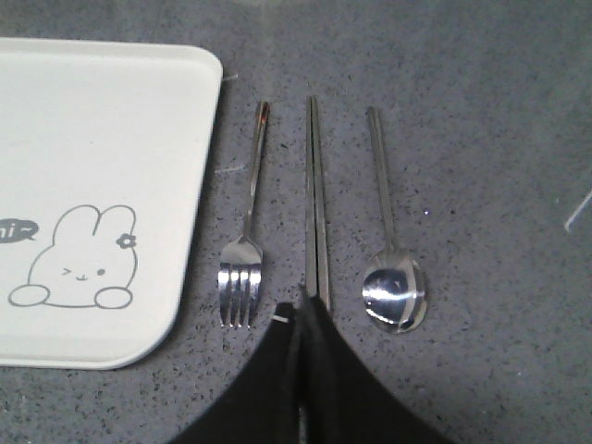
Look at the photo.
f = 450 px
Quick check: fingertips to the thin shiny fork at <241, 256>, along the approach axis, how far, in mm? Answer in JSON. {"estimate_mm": 148}
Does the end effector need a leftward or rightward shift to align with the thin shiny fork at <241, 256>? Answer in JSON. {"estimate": "left"}
